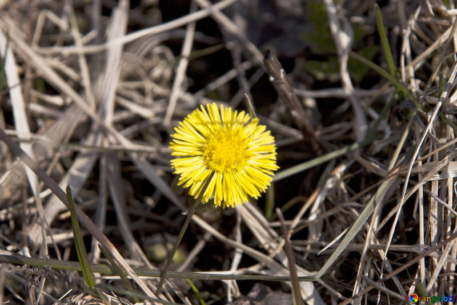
<question>If you measured the thin stick at (183, 232) with a tape, what would you get along its longest side?</question>
<answer>29 millimeters.</answer>
<question>the flower disc, width</question>
<answer>26 millimeters.</answer>
<question>I'd like to know the distance between the thin stick at (183, 232) and the brown twig at (289, 96).</question>
<answer>50 millimeters.</answer>
<question>Measure how far the flower center at (226, 150) and the green leaf at (79, 242) are from each other.</question>
<answer>39 millimeters.</answer>
<question>The thin stick at (183, 232) and the brown twig at (289, 96): which of them is farther from the lens?</question>
<answer>The brown twig.</answer>
